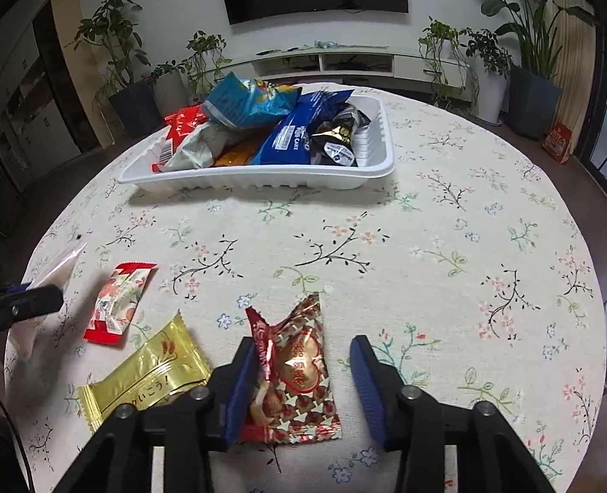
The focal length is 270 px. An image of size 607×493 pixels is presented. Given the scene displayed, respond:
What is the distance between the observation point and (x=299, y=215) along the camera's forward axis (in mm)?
194

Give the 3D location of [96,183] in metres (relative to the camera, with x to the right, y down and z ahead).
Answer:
(-0.332, -0.114, 0.323)

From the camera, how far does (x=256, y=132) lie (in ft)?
0.868

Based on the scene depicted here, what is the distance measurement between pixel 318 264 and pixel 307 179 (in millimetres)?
71

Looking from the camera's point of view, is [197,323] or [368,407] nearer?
[368,407]

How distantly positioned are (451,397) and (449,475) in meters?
0.040

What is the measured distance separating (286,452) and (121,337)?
0.423 ft

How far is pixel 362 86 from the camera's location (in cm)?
166.5

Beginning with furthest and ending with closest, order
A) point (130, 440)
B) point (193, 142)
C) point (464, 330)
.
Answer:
point (193, 142), point (464, 330), point (130, 440)

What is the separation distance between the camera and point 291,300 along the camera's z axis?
0.482ft

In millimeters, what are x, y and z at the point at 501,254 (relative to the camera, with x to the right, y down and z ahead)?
(141, 1, 149)

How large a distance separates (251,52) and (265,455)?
7.321 ft

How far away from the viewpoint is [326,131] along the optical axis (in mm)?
204

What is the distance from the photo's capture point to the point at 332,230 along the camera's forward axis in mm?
180

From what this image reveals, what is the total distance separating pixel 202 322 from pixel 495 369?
6.64 inches

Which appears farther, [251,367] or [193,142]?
[193,142]

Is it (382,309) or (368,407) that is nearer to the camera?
(368,407)

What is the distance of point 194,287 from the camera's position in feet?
0.526

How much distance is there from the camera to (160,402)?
0.305ft

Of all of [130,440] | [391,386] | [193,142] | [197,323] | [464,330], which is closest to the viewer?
[130,440]

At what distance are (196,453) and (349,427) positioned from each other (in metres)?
0.076

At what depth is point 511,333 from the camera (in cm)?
11.2

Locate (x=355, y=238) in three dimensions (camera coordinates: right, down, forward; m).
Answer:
(0.035, -0.006, 0.173)
